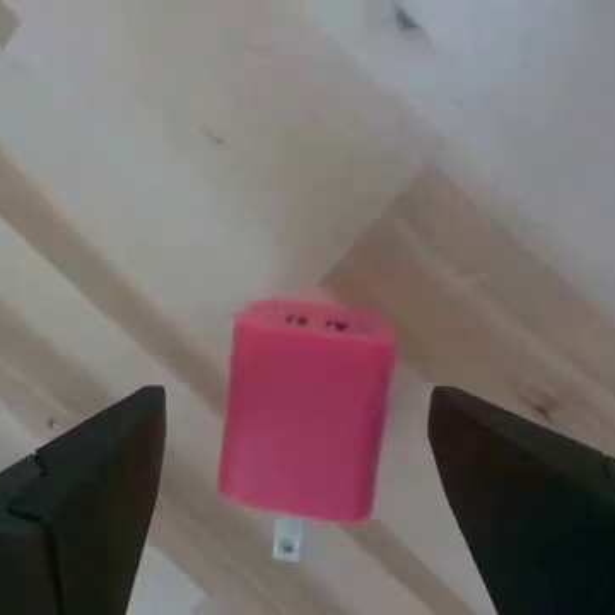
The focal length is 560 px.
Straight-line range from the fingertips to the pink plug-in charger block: 0.1 inches.
